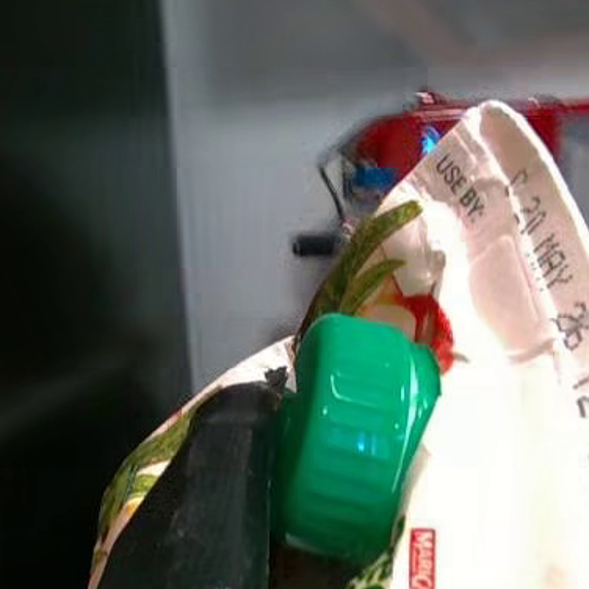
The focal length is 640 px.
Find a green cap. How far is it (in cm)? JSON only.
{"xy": [356, 417], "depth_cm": 7.2}
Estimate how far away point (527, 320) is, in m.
0.086
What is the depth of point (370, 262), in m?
0.101
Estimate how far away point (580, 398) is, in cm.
7.7
